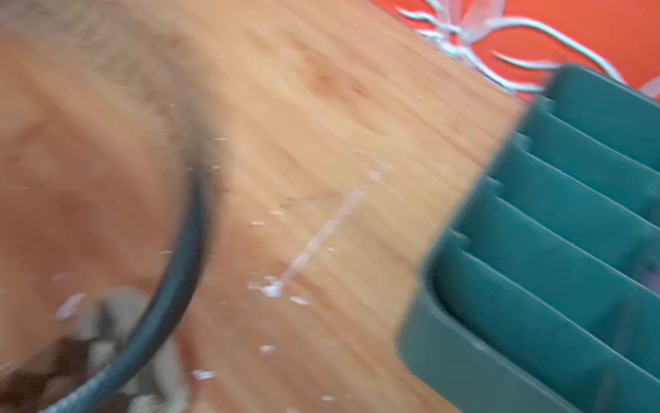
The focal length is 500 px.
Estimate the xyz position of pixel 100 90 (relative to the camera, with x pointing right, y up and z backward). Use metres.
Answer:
(-0.216, 0.102, -0.455)

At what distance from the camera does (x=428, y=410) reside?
1.093 feet

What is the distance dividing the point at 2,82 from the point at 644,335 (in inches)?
21.62

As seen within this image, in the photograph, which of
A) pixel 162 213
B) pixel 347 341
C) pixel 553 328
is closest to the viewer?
pixel 553 328

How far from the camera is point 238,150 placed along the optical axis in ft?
1.450

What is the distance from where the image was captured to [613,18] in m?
0.506

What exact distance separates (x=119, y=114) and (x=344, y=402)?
305mm

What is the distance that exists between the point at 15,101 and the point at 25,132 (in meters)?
0.041

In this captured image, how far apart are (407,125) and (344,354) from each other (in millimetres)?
244

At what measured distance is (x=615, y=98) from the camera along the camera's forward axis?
18.01 inches

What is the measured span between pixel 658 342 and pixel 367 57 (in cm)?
36.6

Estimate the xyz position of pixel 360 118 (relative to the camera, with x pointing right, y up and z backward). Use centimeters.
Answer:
(2.7, 8.1, -50.0)

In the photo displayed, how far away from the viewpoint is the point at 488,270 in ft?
1.069

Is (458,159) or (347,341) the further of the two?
(458,159)

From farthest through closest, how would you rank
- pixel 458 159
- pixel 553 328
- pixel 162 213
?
1. pixel 458 159
2. pixel 162 213
3. pixel 553 328

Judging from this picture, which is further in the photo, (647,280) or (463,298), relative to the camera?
(647,280)

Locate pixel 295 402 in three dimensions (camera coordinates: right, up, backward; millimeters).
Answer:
(-24, -117, -317)

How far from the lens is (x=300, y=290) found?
36.7 centimetres

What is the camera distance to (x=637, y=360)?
1.172ft

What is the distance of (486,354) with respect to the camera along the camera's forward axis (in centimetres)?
27.6

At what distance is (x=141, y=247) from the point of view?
0.362 metres

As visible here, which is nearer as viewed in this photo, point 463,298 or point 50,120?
point 463,298

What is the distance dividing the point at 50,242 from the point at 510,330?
326 mm
